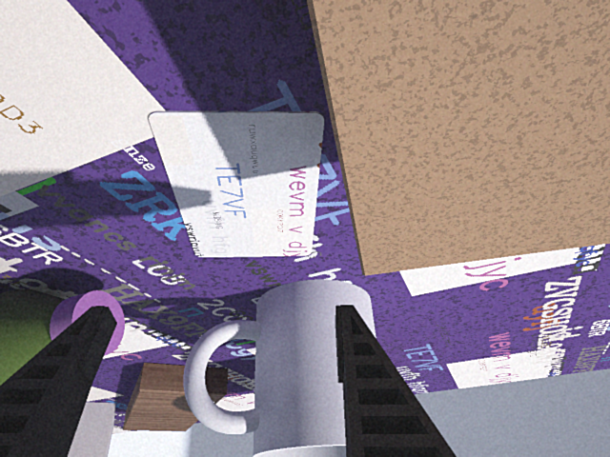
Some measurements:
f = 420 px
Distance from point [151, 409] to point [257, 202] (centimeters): 29.0 cm
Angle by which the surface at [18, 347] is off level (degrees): 56°
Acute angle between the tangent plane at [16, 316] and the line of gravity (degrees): 7°
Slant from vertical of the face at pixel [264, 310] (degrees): 0°
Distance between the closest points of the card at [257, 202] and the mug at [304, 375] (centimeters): 2.7 cm
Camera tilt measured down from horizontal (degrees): 34°
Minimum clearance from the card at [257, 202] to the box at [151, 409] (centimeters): 17.3 cm
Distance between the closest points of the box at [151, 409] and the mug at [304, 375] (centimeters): 10.4 cm
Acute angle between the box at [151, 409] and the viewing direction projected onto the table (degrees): 25°
